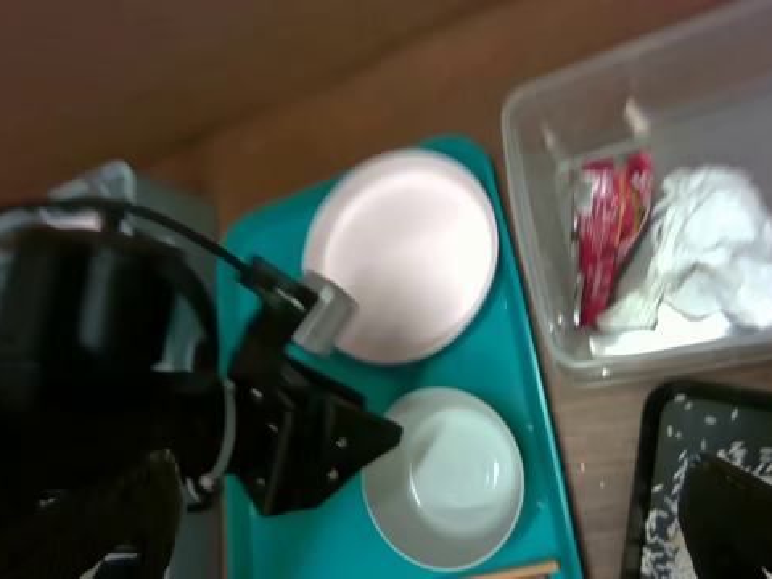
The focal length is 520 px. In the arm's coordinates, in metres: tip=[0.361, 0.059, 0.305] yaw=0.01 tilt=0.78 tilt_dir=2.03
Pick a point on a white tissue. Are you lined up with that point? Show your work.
White tissue: pixel (719, 271)
Going straight down, the gripper lands at: (602, 441)
Error right in the picture: about 0.084 m
Error up in the picture: about 0.106 m
Picture right, in the arm's axes = (cos(yaw), sin(yaw)) = (cos(0.01), sin(0.01)) = (1.000, 0.010)
Picture up, in the arm's axes = (-sin(yaw), cos(yaw)) = (-0.010, 1.000)
Move = error right * picture right + error up * picture up = 0.084 * (1.000, 0.010) + 0.106 * (-0.010, 1.000) = (0.083, 0.107) m
Target = tip + move = (0.361, 0.059) + (0.083, 0.107) = (0.444, 0.166) m
Distance to move = sqrt(0.083^2 + 0.107^2) = 0.135 m
Lined up (within 0.02 m)? 0.135 >= 0.02, so no
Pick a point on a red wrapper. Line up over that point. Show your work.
Red wrapper: pixel (613, 193)
Going straight down, the gripper lands at: (602, 441)
Error right in the picture: about 0.025 m
Error up in the picture: about 0.175 m
Picture right, in the arm's axes = (cos(yaw), sin(yaw)) = (cos(0.01), sin(0.01)) = (1.000, 0.010)
Picture up, in the arm's axes = (-sin(yaw), cos(yaw)) = (-0.010, 1.000)
Move = error right * picture right + error up * picture up = 0.025 * (1.000, 0.010) + 0.175 * (-0.010, 1.000) = (0.023, 0.175) m
Target = tip + move = (0.361, 0.059) + (0.023, 0.175) = (0.384, 0.234) m
Distance to move = sqrt(0.023^2 + 0.175^2) = 0.177 m
Lined up to begin with (within 0.02 m)? 0.177 >= 0.02, so no
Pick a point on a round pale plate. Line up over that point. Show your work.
Round pale plate: pixel (402, 234)
Going straight down, the gripper lands at: (602, 441)
Error right in the picture: about -0.156 m
Error up in the picture: about 0.177 m
Picture right, in the arm's axes = (cos(yaw), sin(yaw)) = (cos(0.01), sin(0.01)) = (1.000, 0.010)
Picture up, in the arm's axes = (-sin(yaw), cos(yaw)) = (-0.010, 1.000)
Move = error right * picture right + error up * picture up = -0.156 * (1.000, 0.010) + 0.177 * (-0.010, 1.000) = (-0.158, 0.175) m
Target = tip + move = (0.361, 0.059) + (-0.158, 0.175) = (0.203, 0.234) m
Distance to move = sqrt((-0.158)^2 + 0.175^2) = 0.236 m
Lined up to begin with (within 0.02 m)? 0.236 >= 0.02, so no
